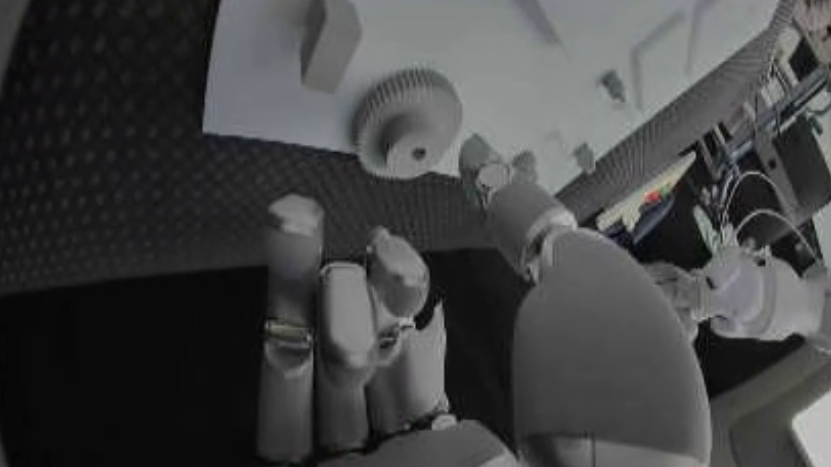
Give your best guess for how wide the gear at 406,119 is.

0.056 m

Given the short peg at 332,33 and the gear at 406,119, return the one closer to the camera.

the short peg

